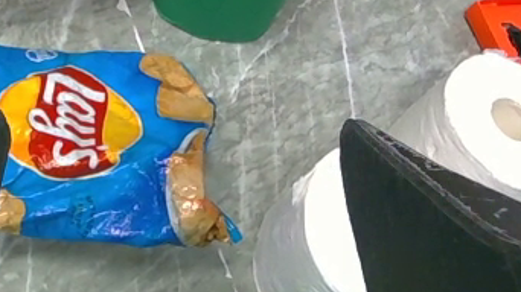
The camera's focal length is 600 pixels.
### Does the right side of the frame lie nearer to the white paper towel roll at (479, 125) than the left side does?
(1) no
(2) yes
(2) yes

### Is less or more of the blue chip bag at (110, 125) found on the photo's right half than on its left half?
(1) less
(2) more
(1) less

